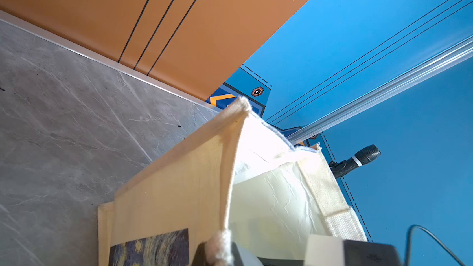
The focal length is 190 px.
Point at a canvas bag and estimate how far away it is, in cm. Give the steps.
Location: (283, 191)
Edges: (98, 237), (325, 161)
Apparent size = sqrt((325 - 98)^2 + (237 - 161)^2) = 239 px
Actual size ≈ 32.8 cm
Distance from the camera = focal length * actual size / apparent size = 190 * 32.8 / 239 = 26.1 cm
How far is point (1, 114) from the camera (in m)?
0.26
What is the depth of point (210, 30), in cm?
44.7
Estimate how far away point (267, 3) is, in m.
0.42
